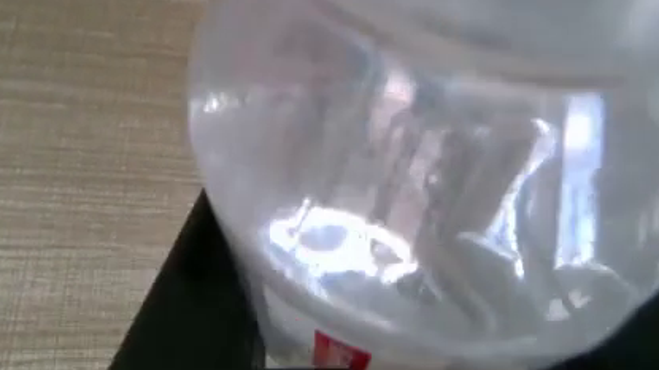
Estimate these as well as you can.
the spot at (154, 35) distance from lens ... 0.218 metres.
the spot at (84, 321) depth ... 0.171 metres.
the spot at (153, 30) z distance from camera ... 0.219 metres.
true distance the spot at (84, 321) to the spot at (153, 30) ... 0.122 metres.
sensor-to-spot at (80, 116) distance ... 0.197 metres.
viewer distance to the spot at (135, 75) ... 0.209 metres.
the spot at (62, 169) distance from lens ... 0.188 metres.
